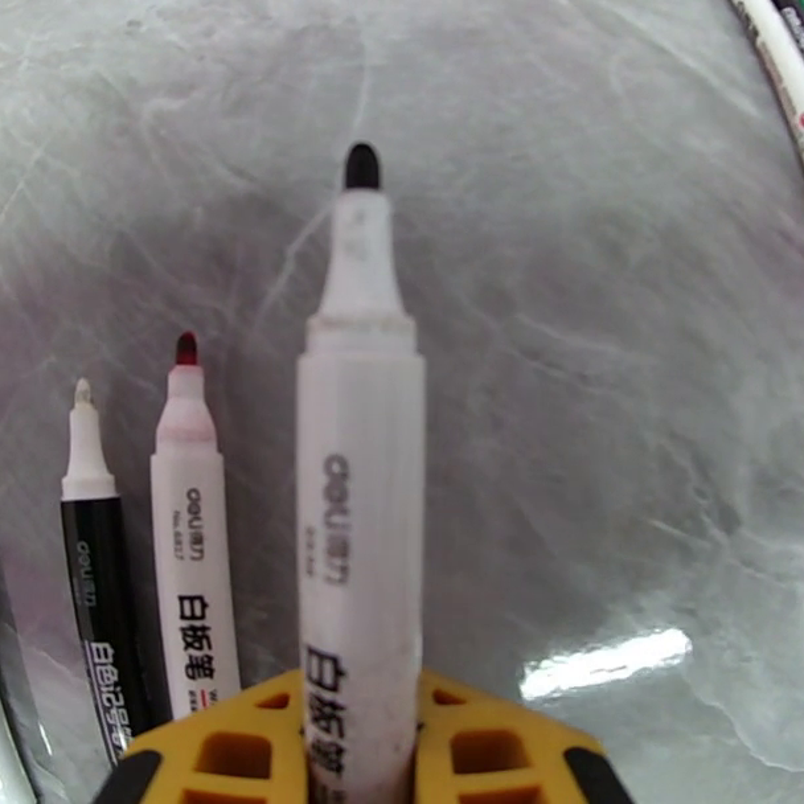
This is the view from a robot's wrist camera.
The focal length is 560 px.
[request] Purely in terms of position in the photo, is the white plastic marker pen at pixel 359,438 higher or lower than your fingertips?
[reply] The white plastic marker pen at pixel 359,438 is higher in the photo.
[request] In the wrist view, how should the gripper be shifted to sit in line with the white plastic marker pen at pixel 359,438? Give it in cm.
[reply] That's 0.3cm left and 5.6cm up.
